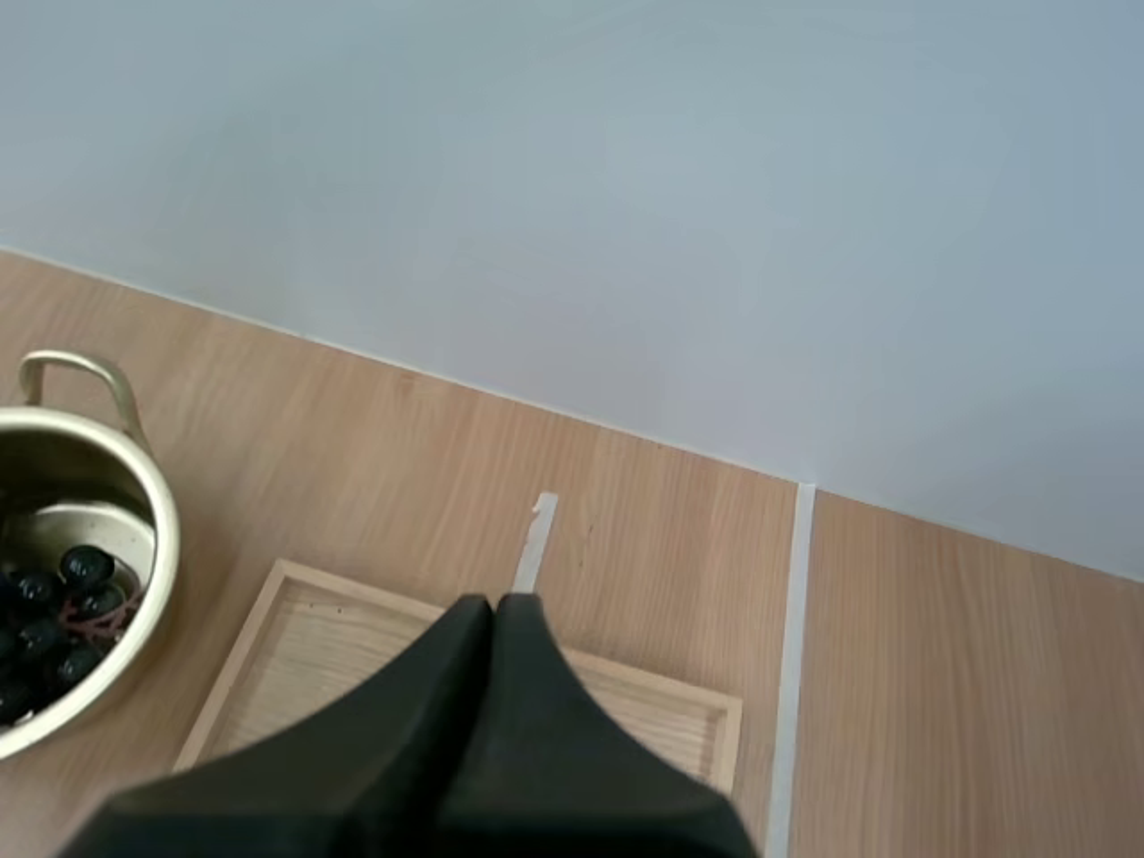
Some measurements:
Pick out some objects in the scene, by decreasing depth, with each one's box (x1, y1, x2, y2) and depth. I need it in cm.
1. gold metal pot: [0, 350, 181, 760]; 37.4 cm
2. wooden tray: [175, 561, 742, 792]; 36.7 cm

